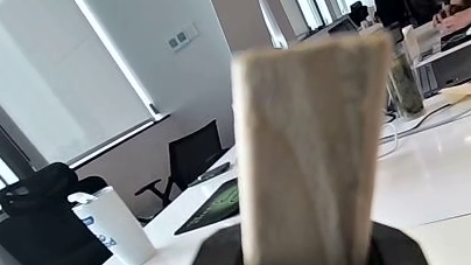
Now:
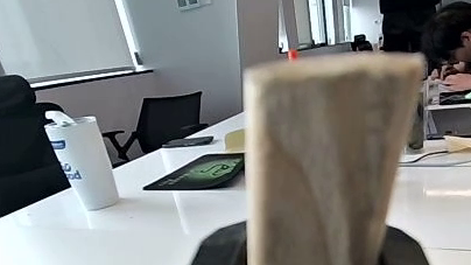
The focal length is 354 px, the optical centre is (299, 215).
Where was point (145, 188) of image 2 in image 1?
[175, 233]
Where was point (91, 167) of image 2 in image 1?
[122, 231]
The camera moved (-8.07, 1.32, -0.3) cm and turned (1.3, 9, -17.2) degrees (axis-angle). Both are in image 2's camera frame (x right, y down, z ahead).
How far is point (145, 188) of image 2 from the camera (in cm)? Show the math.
Match in image 1: (175, 233)
Lens distortion: small
Corrected for the turn = (175, 233) rotated by (-1.3, -9, 17.2) degrees = (108, 194)
Disparity in x = 108 - 145 = -37 px
Pixels from centre = 108 - 299 = -191 px
Depth = (focal length · move right - pixels from centre · move ahead) / disparity = (354 · (-8.07) - (-191) · (-0.3)) / (-37) = (-2856.78 - 57.3) / (-37) = -2914.08 / (-37) = 78.8 cm
